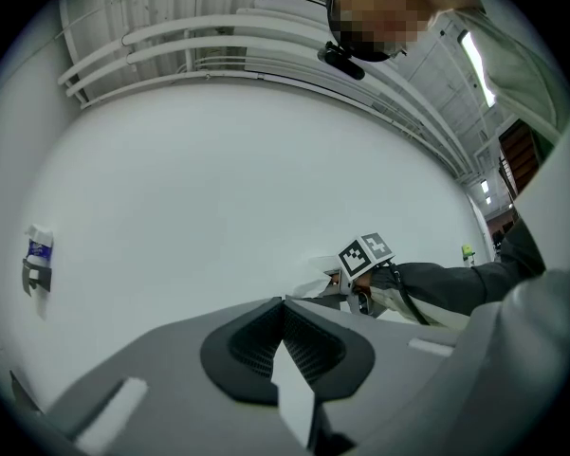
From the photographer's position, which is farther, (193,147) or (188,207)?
(193,147)

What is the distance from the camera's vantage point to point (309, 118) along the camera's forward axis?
0.829 m

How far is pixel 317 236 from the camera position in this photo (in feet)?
1.523

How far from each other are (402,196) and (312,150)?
0.608 m

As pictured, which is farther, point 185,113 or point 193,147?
point 185,113

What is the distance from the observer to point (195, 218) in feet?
1.272

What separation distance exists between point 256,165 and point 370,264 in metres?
0.504

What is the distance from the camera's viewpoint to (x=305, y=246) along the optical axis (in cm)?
43.8

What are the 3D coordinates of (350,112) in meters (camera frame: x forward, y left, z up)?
(1.143, -0.657, 1.162)

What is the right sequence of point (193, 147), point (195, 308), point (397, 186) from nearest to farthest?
point (195, 308), point (193, 147), point (397, 186)

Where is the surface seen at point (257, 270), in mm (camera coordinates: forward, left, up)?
(374, 74, -116)

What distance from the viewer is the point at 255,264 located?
38.0 centimetres

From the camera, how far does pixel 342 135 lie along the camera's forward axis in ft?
2.721

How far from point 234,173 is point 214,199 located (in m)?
0.132

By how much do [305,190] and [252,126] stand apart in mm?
464

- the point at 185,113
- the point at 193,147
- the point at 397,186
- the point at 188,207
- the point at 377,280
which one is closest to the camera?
the point at 377,280

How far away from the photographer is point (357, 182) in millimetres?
642

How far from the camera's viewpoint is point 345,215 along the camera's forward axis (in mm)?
535

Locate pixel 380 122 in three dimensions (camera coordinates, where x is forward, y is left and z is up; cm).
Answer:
(132.1, -115.6, 127.5)

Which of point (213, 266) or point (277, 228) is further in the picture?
point (277, 228)

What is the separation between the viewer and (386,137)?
110.7cm

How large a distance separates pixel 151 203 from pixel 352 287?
627 millimetres

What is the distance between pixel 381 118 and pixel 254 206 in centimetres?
199.0
